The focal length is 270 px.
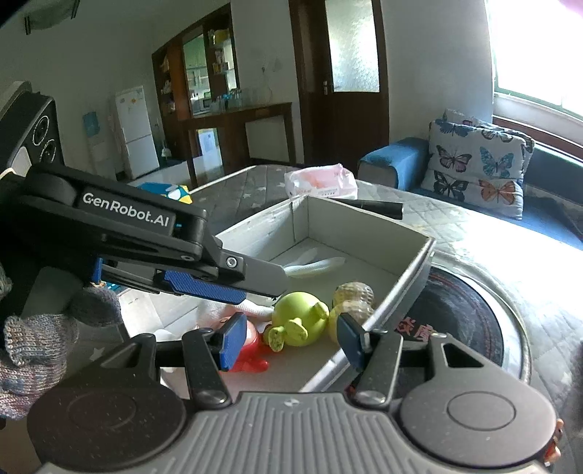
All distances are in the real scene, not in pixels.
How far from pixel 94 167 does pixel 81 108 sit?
3.431 feet

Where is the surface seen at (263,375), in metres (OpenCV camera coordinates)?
(-0.024, 0.108, 0.221)

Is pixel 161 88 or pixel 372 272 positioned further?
pixel 161 88

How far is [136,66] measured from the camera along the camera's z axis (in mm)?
3132

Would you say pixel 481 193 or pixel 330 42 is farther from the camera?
pixel 330 42

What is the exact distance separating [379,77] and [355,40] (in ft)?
2.071

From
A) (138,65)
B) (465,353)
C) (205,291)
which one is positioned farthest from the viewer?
(138,65)

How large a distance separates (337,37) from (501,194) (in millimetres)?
1978

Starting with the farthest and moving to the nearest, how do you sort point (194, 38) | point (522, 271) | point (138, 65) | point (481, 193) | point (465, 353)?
point (138, 65), point (194, 38), point (481, 193), point (522, 271), point (465, 353)

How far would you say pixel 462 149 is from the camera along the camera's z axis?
121.0cm

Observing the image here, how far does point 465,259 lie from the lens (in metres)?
0.333

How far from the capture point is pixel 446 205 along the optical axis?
475 millimetres

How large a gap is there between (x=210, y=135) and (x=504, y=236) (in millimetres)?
3902

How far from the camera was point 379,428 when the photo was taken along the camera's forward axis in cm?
4.4

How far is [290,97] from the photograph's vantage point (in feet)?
7.350

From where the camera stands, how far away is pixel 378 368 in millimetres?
70

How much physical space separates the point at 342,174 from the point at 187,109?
4232 millimetres

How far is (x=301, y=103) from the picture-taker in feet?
7.241

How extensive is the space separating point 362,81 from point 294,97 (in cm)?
64.2

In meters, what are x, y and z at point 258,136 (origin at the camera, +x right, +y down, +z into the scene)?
(-0.352, -1.245, 2.731)

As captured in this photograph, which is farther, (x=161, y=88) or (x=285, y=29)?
(x=161, y=88)

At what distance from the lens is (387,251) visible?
0.309 metres

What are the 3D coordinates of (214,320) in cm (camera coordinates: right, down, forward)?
(-6.9, 6.1, 23.4)
